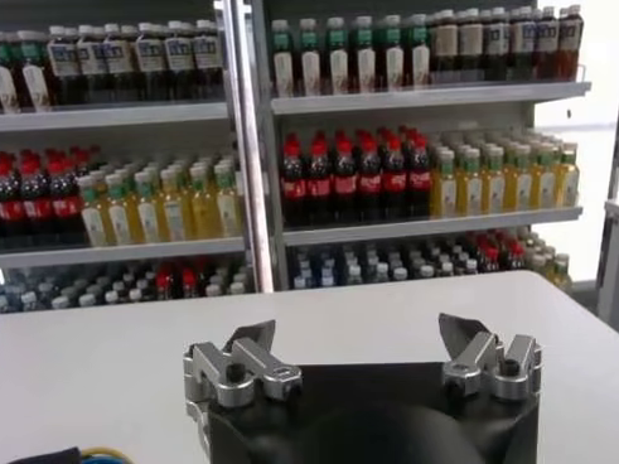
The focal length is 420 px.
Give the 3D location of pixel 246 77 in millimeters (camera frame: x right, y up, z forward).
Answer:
(-143, 354, 979)

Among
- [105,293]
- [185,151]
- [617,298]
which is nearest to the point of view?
[617,298]

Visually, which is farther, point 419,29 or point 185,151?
point 185,151

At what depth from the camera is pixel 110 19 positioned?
137.2 centimetres

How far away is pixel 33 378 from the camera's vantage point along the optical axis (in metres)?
0.50

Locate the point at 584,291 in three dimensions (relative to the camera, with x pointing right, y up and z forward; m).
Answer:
(1.196, -0.261, 1.704)

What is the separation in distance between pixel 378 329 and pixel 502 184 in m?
0.83

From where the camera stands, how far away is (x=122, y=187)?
3.898 ft

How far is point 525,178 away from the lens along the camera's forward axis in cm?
114.4

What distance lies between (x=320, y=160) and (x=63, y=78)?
687mm

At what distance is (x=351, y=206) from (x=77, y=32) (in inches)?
33.01

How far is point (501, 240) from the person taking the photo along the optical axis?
129.9 cm

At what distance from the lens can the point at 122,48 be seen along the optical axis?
110.9 centimetres

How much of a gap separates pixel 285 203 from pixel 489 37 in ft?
2.35

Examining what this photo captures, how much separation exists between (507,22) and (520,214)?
0.53 meters

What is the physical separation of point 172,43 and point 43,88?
0.35m

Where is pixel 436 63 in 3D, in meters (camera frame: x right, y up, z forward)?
(0.349, 0.461, 1.120)

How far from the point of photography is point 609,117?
156.2 cm

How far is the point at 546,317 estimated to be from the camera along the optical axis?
516mm

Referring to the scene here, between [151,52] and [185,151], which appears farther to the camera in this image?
[185,151]

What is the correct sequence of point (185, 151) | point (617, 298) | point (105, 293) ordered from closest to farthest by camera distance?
point (617, 298), point (105, 293), point (185, 151)

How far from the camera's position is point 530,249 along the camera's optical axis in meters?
1.27

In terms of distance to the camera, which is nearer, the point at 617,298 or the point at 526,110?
the point at 617,298
